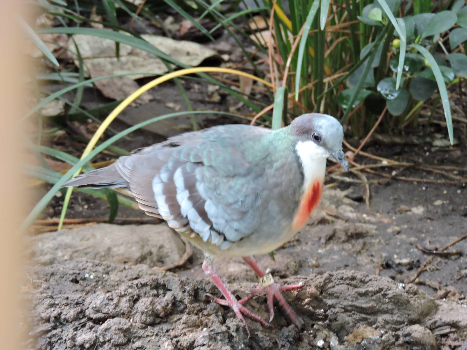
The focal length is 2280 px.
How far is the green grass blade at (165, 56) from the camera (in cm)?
218.0
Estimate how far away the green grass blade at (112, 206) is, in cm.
195.0
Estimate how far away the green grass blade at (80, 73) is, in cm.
220.0
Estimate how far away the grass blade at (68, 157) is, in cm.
217.0
